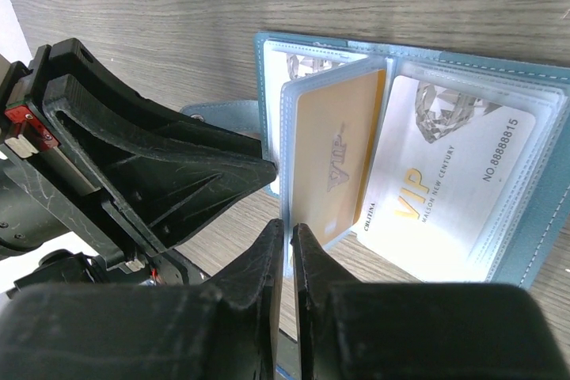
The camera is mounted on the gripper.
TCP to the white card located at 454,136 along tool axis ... 2 cm
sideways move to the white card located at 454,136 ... right 7 cm
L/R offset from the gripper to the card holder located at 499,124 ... right 8 cm
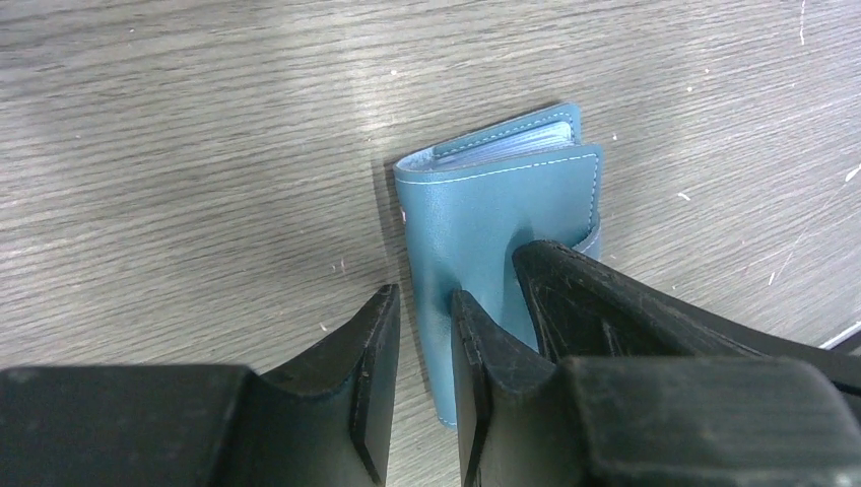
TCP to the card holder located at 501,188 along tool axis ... 2 cm
